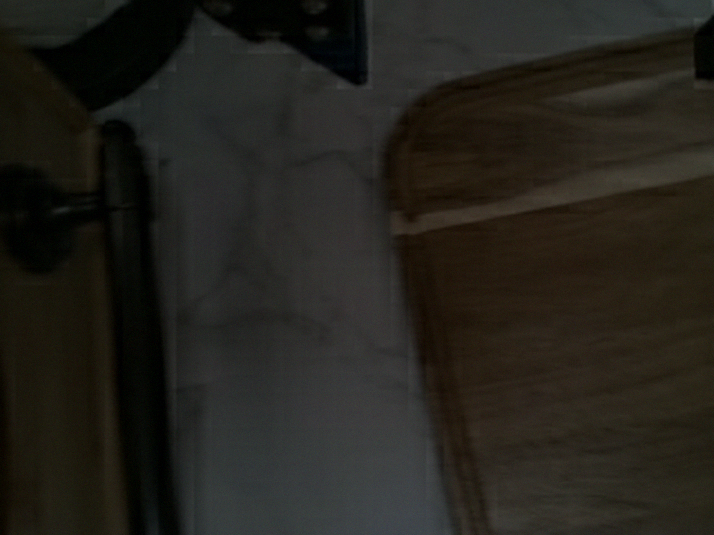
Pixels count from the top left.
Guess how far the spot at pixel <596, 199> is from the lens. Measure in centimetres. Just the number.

36.5

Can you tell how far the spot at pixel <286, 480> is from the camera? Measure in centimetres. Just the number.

36.0

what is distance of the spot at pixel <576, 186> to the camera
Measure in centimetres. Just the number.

36.9

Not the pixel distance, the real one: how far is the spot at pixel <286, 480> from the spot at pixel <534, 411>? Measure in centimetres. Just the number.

13.2

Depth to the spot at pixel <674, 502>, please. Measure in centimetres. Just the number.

31.8

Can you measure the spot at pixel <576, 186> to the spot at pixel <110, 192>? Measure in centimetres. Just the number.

23.7

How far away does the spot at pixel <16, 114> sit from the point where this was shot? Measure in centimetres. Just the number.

34.1

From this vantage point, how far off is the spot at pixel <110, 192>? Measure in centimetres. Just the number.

31.8

